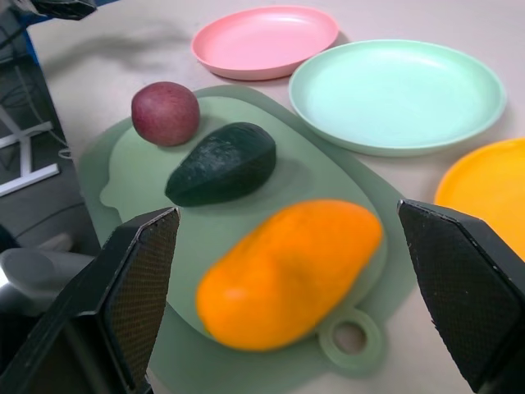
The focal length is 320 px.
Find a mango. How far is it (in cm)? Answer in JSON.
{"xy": [288, 271], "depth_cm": 15.6}
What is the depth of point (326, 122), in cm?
31.0
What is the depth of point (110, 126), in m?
0.35
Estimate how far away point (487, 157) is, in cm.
23.4
